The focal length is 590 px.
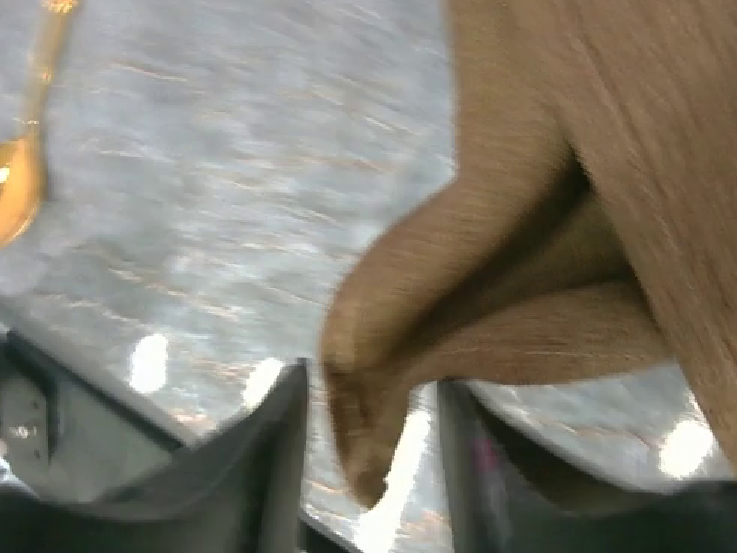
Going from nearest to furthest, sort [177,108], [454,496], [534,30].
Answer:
[454,496] < [534,30] < [177,108]

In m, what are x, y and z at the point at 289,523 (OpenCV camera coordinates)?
(-0.015, 0.046, 0.107)

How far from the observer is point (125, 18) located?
232mm

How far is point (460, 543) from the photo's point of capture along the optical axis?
10.3 centimetres

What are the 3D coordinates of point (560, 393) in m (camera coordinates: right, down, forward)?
(0.060, 0.036, 0.179)

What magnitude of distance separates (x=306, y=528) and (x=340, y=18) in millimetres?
211

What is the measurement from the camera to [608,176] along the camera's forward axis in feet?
0.44

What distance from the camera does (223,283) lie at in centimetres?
24.5

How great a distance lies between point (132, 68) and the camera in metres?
0.24

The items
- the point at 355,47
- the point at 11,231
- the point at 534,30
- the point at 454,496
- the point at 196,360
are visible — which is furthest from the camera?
the point at 11,231

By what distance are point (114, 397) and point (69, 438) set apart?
0.208 feet

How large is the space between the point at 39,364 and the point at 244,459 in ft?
1.02

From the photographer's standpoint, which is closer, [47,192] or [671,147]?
[671,147]

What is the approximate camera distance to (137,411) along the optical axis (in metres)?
0.31

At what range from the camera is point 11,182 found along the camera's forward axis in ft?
0.92

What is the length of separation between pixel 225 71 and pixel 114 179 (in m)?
0.08

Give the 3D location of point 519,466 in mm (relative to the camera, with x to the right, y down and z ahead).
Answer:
(22, 27, 83)

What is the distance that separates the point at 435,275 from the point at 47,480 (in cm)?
33.9

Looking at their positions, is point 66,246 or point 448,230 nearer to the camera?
point 448,230

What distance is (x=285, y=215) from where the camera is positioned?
217 mm

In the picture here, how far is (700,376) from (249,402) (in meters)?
0.18

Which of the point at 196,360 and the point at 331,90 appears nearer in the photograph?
the point at 331,90

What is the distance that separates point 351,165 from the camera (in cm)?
19.6
